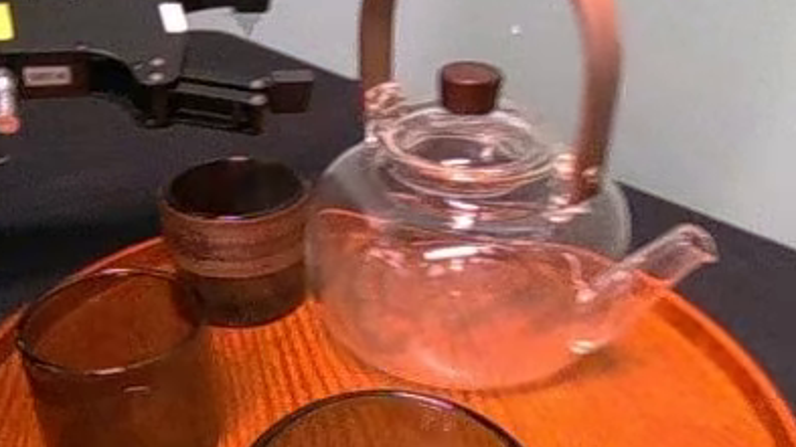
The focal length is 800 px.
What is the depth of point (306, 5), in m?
0.751
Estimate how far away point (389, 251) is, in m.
0.324
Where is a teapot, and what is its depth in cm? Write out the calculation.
Pixel: (468, 263)
Opposite edges: (310, 214), (615, 92)
Span in the image = √((615 - 310)² + (214 - 92)²) = 328 px
True span ≈ 13.8 cm
Distance = focal length · true span / span in the image = 800 · 13.8 / 328 = 33.7 cm
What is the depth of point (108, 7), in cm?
35.9
